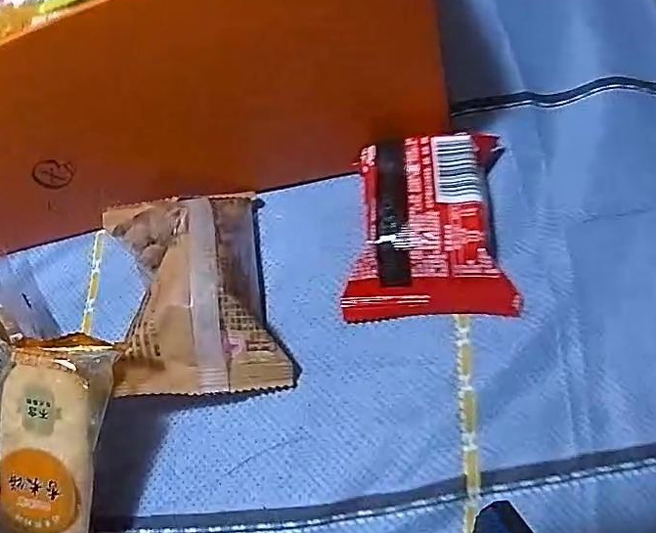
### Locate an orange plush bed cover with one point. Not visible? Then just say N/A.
N/A

### Point to the orange-labelled biscuit pack. Not visible? Then just say N/A.
(46, 466)

### Where in the image do you see a tan packet, and how far from the camera (in m)? Not visible? Then just say N/A.
(200, 299), 0.20 m

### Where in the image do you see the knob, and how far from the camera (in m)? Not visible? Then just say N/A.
N/A

### Is there a red bar in view? (yes/no)
Yes

